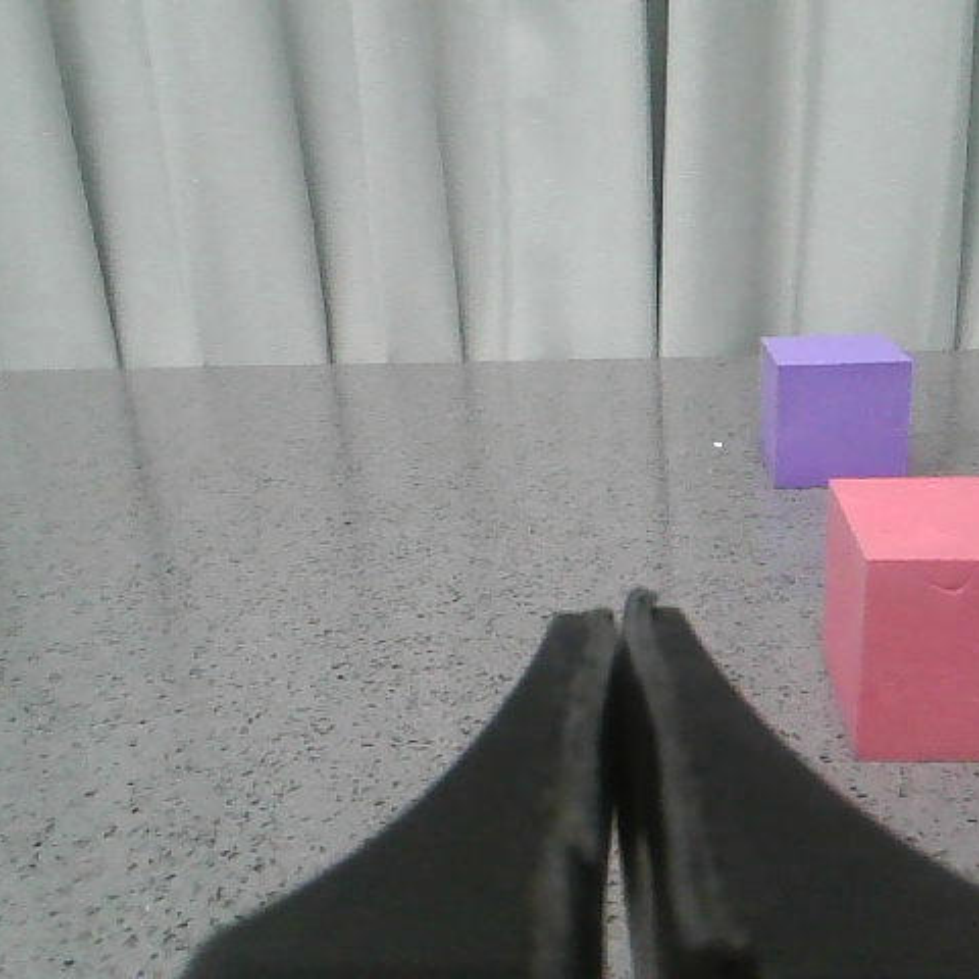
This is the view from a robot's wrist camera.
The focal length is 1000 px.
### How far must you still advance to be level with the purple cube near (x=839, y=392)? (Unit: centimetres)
I'd say 33.4 cm.

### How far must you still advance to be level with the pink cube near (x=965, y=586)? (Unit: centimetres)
I'd say 13.1 cm.

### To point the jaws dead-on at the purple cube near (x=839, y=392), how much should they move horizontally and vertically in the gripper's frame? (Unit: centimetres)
Go 10.6 cm to the right and 6.3 cm down.

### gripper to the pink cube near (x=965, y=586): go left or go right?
Should be right.

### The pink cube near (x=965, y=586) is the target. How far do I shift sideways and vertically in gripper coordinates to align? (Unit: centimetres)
To center the pink cube near (x=965, y=586) on the tool axis, the gripper moves 9.2 cm to the right and 5.2 cm down.

